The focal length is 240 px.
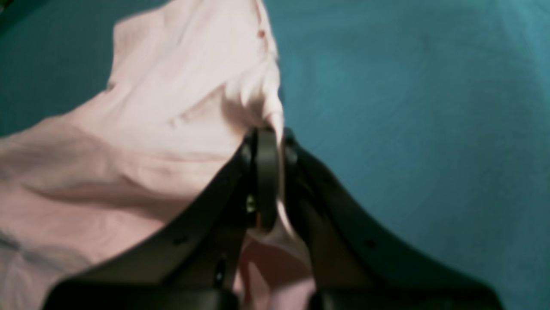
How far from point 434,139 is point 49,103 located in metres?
0.389

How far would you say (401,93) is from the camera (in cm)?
17.0

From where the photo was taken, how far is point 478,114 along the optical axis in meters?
0.155

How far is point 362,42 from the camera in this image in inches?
7.34

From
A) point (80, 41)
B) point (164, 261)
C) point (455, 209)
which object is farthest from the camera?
point (80, 41)

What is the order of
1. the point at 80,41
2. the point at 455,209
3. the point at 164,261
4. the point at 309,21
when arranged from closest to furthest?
the point at 164,261 → the point at 455,209 → the point at 309,21 → the point at 80,41

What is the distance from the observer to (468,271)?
0.447 ft

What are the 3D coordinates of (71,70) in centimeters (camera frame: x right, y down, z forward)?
(-23.8, -9.9, 27.3)

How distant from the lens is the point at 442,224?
0.145 meters

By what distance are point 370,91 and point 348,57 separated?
0.034m

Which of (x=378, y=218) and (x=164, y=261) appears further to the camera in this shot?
(x=378, y=218)

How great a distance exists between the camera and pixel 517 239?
0.440 feet

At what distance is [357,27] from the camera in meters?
0.191

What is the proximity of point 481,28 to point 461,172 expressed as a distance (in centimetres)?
10.8

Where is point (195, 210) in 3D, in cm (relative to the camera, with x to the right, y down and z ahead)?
(-2.3, 1.6, 6.8)

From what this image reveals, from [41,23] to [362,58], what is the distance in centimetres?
41.5

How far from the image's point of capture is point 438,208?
147 millimetres

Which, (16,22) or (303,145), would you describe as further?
(16,22)

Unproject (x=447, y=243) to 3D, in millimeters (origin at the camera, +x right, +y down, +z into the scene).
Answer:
(105, 53, 142)

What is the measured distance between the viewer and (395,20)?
0.605 ft

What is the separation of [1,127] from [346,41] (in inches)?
16.06

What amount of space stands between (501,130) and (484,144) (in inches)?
0.56

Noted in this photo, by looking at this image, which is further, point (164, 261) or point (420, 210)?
point (420, 210)
